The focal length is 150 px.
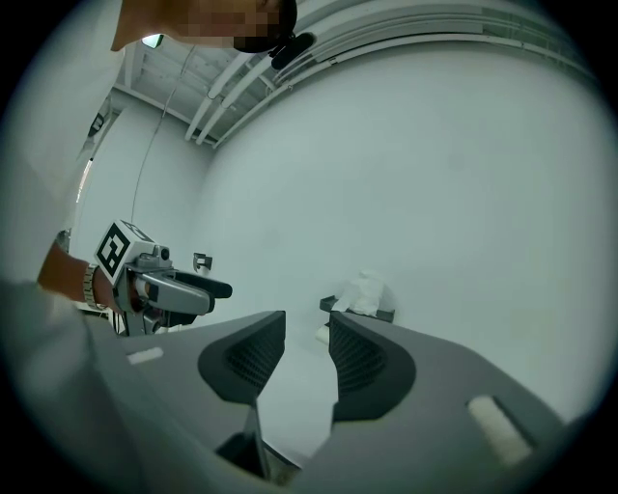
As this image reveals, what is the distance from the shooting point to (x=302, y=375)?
0.395 m

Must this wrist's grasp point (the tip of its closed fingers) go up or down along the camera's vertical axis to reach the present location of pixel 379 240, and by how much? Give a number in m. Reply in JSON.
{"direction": "up", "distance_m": 0.062}

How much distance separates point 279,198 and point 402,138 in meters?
0.544

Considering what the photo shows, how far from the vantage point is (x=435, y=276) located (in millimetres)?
279

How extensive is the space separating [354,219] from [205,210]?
1.554m

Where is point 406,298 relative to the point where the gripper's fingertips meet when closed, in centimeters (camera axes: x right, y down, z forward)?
(24.2, 8.0, 19.9)

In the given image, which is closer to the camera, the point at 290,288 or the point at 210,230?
the point at 290,288

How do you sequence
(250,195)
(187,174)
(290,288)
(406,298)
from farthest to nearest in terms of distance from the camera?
(187,174) > (250,195) > (290,288) > (406,298)

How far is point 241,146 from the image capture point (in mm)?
1175

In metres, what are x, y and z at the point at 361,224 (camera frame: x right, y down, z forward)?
(0.152, -0.058, 0.411)

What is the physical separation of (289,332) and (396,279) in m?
0.387

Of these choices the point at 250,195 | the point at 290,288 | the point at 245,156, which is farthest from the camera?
the point at 245,156

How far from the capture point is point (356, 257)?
1.308ft

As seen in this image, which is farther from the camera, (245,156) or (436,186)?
(245,156)

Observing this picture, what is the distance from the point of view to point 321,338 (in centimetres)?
31.8

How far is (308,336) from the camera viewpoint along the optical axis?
0.421 meters

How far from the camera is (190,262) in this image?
4.292 feet

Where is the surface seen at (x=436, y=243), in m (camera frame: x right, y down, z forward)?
(0.311, -0.001, 0.290)

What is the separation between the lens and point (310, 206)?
530 millimetres

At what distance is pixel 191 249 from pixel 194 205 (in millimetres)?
804

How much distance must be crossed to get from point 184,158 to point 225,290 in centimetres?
251.9

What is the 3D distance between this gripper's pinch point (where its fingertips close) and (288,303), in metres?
0.422

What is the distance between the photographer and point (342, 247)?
429 mm

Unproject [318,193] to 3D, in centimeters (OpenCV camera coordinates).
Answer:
(3.2, -18.8, 52.5)

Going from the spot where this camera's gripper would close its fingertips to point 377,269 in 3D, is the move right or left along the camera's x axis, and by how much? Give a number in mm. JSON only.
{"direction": "right", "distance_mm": 185}

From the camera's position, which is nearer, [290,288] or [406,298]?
[406,298]

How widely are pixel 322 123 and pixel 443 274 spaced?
2.664ft
